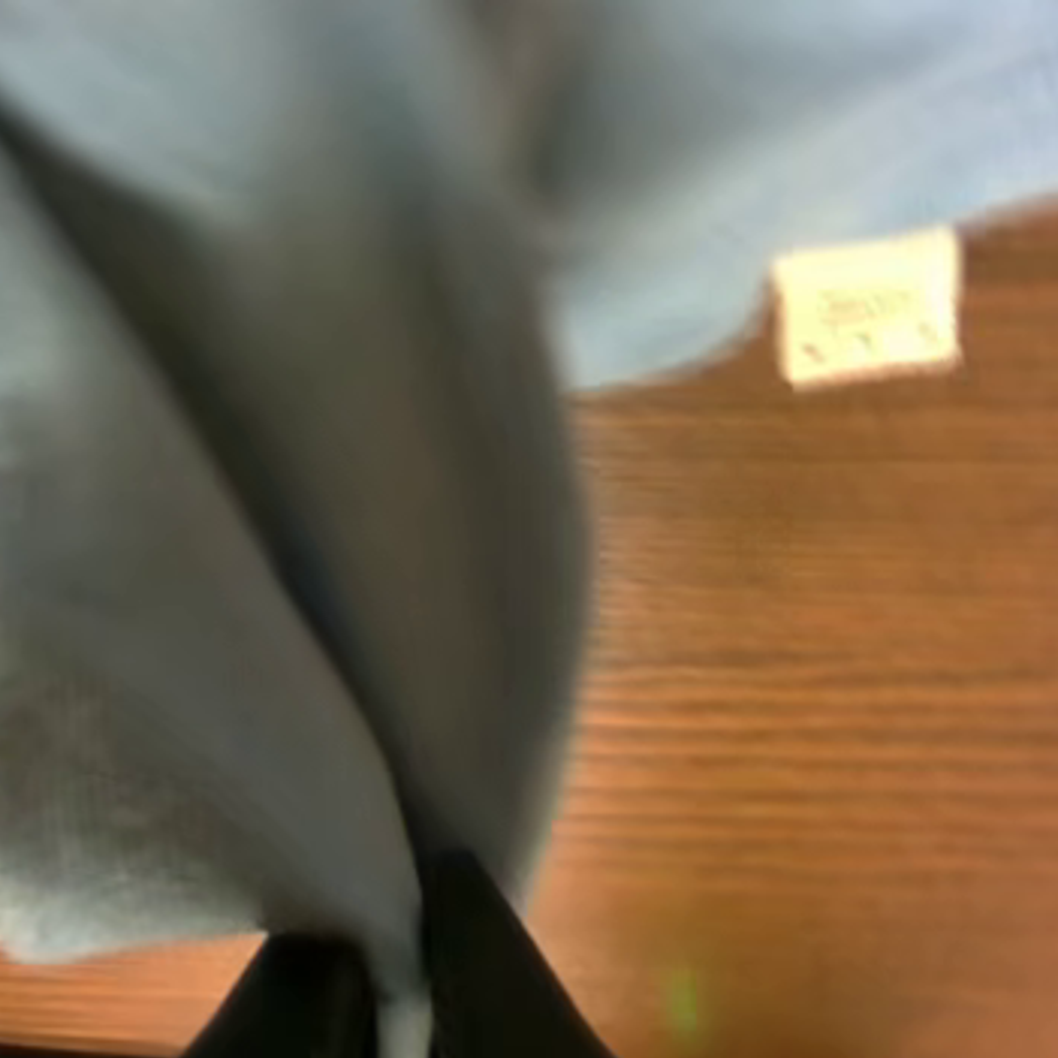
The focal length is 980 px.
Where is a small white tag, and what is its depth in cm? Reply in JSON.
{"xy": [866, 290], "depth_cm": 15.3}
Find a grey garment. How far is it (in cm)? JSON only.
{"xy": [100, 281], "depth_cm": 15.7}
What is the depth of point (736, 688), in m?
0.207
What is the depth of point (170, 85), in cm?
14.2
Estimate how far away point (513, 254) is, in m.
0.149
